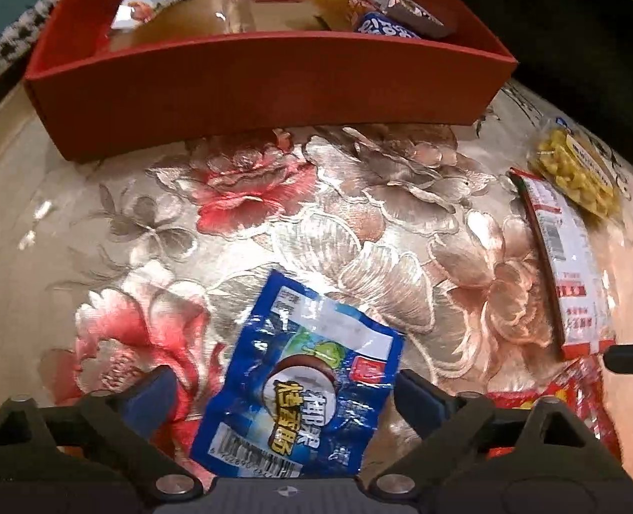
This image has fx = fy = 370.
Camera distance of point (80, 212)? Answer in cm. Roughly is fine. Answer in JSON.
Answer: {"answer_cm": 17}
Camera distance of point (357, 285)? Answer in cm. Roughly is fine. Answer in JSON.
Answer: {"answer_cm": 18}
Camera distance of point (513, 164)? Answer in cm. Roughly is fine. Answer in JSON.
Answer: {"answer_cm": 24}
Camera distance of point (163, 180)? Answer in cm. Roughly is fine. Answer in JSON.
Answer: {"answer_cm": 19}
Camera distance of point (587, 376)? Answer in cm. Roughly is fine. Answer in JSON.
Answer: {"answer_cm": 18}
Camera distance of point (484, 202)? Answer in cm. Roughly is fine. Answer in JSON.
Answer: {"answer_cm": 22}
